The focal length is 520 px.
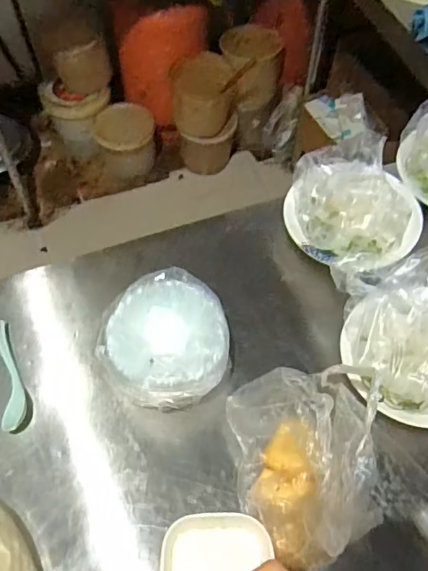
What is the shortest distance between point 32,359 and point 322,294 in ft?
1.40

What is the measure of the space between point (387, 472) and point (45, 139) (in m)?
2.00

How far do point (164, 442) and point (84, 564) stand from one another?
0.17 m

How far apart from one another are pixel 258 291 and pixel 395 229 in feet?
0.68

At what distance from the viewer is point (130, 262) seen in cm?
78.2

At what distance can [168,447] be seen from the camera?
0.64m

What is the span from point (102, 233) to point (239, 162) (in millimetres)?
588

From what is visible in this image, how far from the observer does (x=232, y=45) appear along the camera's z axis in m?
1.96

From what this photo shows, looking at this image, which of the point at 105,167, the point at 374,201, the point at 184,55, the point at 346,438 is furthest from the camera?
the point at 105,167

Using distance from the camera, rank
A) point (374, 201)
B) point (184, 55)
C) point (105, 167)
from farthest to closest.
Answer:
point (105, 167) → point (184, 55) → point (374, 201)

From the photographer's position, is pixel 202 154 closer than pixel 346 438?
No

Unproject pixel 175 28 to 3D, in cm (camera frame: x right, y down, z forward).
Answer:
(-12.1, -79.4, 174.2)

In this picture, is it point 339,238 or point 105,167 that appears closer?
point 339,238

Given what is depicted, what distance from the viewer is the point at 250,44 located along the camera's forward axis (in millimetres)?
1971

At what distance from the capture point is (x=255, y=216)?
82.3cm

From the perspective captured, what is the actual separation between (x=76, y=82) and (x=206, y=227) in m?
1.31

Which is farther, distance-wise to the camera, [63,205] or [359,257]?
[63,205]

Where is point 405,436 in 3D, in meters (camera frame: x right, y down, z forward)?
(0.235, 0.185, 0.625)

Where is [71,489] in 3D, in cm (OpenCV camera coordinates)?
(-17.0, 24.3, 59.4)

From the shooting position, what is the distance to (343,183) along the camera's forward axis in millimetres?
728

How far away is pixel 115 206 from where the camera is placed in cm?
193.2

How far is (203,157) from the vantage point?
1985 mm

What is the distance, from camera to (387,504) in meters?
0.59
